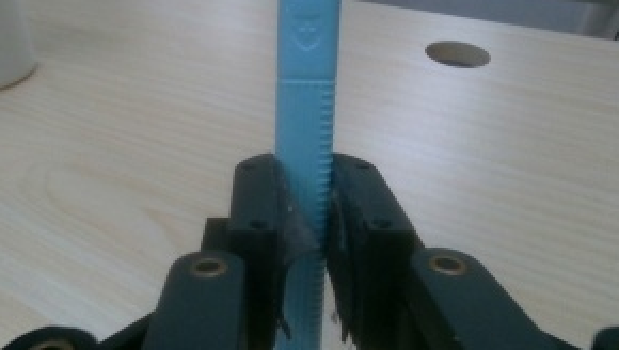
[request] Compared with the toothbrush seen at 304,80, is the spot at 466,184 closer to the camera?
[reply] No.
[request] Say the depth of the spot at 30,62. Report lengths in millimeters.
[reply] Around 330 mm.
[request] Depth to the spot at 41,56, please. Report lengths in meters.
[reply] Around 0.358 m.
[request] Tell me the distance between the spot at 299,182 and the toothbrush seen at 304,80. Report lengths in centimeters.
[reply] Around 1.9 cm.
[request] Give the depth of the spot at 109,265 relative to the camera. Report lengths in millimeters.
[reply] Around 204 mm.
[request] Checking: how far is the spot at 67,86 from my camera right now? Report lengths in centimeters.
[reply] Around 32.4 cm.
